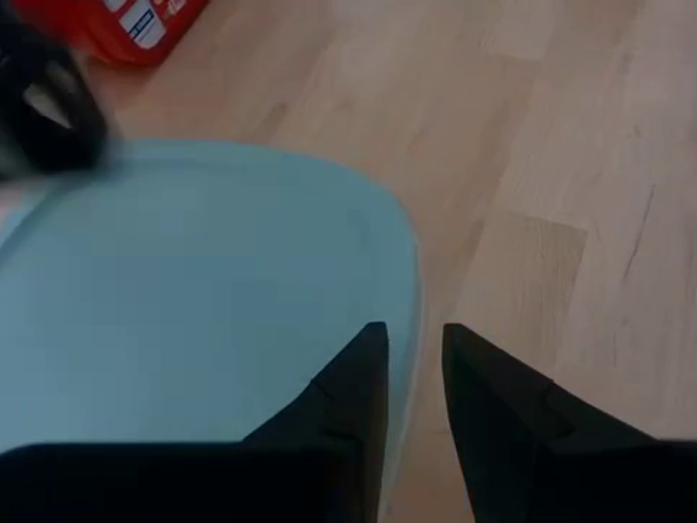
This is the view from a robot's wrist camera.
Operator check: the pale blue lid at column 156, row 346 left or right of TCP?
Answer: Left
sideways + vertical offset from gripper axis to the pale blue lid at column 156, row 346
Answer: Left: 10.8 centimetres, down: 5.0 centimetres
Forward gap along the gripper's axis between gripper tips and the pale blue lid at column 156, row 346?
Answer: Approximately 8.8 centimetres
